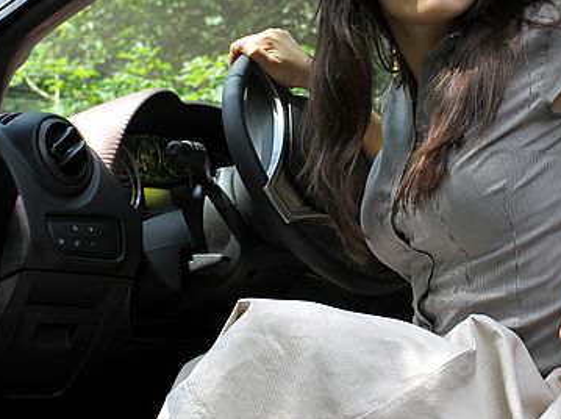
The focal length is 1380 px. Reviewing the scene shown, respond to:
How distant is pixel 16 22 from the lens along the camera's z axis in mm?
1997

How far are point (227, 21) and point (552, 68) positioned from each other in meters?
3.56

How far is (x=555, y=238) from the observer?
5.99 ft

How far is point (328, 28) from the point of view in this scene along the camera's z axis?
7.17ft

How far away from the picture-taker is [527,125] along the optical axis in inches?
73.3

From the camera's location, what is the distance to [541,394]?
1562 mm

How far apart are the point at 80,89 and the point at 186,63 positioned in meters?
1.19

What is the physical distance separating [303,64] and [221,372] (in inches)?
32.9

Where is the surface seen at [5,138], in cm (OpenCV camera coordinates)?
(-42, -11, 213)

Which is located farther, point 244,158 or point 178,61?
point 178,61

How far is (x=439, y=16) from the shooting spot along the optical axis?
196cm

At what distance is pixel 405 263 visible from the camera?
78.0 inches

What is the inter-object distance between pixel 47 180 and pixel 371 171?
503 millimetres

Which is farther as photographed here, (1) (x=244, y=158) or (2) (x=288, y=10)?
(2) (x=288, y=10)

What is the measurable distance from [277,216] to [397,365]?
0.71m

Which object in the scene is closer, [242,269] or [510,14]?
[510,14]

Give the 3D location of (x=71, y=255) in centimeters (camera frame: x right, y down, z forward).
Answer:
(-32, 7, 216)

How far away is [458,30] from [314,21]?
0.39 metres

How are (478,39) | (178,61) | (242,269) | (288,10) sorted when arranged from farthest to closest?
(178,61) > (288,10) > (242,269) > (478,39)

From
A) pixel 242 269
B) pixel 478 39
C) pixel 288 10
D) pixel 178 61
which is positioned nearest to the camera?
pixel 478 39

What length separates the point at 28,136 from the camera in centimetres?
215

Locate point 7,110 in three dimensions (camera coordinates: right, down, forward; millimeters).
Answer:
(-437, -159, 2209)

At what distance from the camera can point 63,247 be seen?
2.15 m
